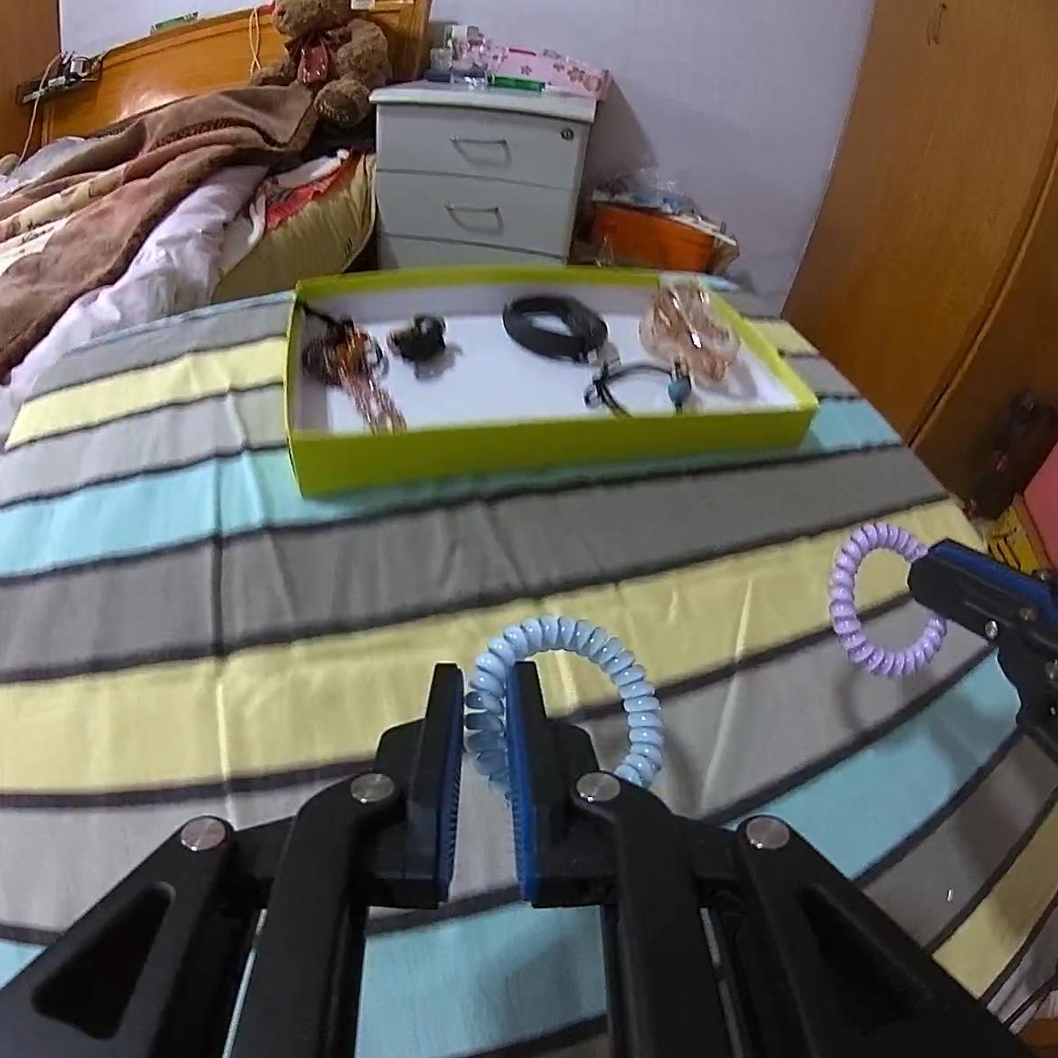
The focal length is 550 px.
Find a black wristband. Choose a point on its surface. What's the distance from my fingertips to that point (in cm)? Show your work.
Where the fingertips would meet: at (480, 680), depth ≈ 13.1 cm
Black wristband: at (586, 334), depth ≈ 28.9 cm
Forward = object depth - fingertip depth = 28.9 - 13.1 = 15.8 cm
Right of the fingertips ≈ 5.9 cm
Down from the fingertips ≈ -14.7 cm
Distance = √(forward² + right² + down²) = √(15.8² + 5.9² + (-14.7)²) = 22.4 cm
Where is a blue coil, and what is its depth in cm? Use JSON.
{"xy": [536, 634], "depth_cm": 13.5}
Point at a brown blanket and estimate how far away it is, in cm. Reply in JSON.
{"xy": [73, 233], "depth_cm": 57.9}
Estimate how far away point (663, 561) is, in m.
0.220
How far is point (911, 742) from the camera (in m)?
0.170
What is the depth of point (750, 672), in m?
0.190
